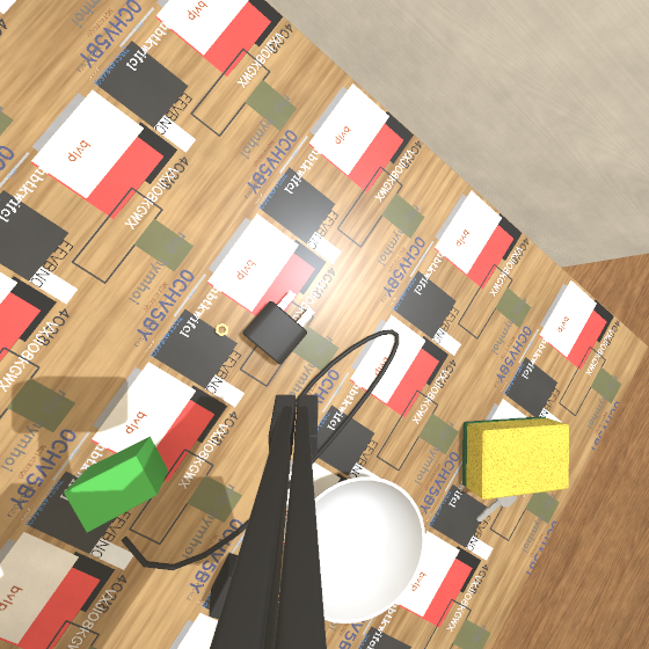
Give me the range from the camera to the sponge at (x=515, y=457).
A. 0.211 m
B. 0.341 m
B
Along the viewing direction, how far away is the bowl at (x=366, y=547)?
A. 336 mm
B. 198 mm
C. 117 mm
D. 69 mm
A
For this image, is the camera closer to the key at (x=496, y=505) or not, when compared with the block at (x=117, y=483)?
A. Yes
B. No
B
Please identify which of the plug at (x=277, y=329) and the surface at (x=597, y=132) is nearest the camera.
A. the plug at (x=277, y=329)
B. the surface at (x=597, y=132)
A
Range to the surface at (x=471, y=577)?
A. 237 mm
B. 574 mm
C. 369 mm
C
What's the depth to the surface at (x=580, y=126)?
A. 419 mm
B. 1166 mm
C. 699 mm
A
